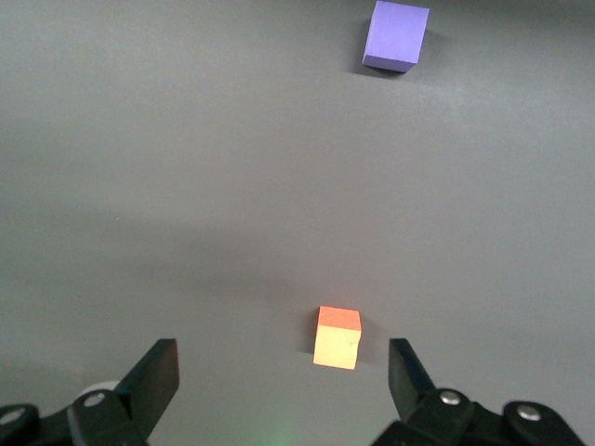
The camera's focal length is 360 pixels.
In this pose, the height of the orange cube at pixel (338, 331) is 0.06 meters.
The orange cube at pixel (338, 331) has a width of 0.06 meters.
